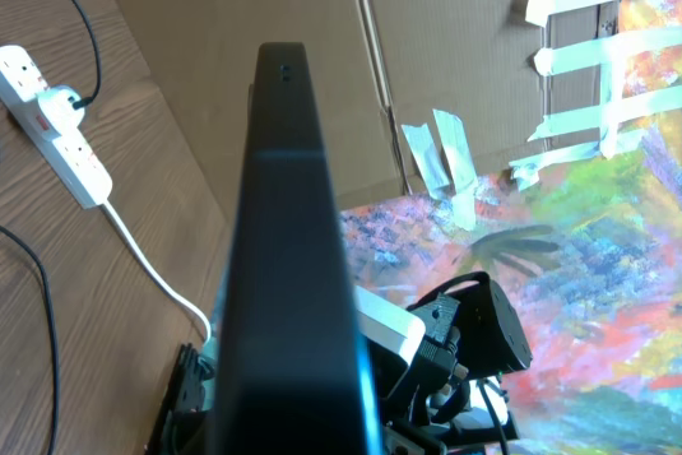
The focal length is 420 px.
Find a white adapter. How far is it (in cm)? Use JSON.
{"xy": [37, 102], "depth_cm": 45.6}
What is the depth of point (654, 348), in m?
1.25
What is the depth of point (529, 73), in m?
0.81
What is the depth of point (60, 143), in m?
0.51
